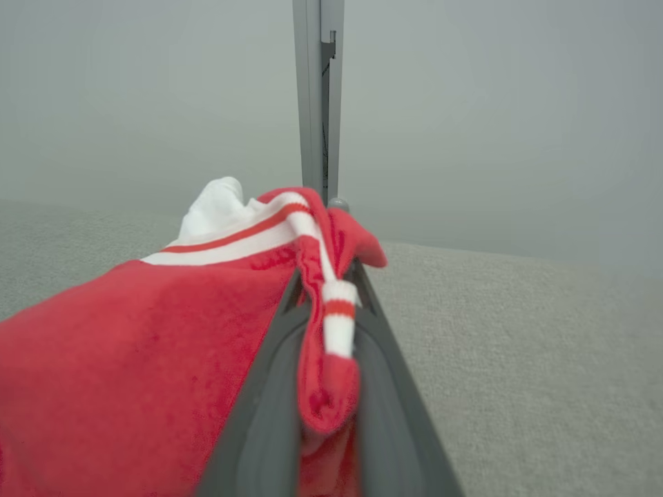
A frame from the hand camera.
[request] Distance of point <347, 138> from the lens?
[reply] Roughly 52.4 centimetres from the viewpoint.
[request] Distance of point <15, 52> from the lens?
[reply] Roughly 53.6 centimetres from the viewpoint.
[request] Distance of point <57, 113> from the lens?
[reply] Roughly 59.4 centimetres from the viewpoint.
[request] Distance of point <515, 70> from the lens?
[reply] Roughly 42.0 centimetres from the viewpoint.
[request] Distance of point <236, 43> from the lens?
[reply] Roughly 46.8 centimetres from the viewpoint.
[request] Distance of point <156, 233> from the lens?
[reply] Roughly 32.6 centimetres from the viewpoint.
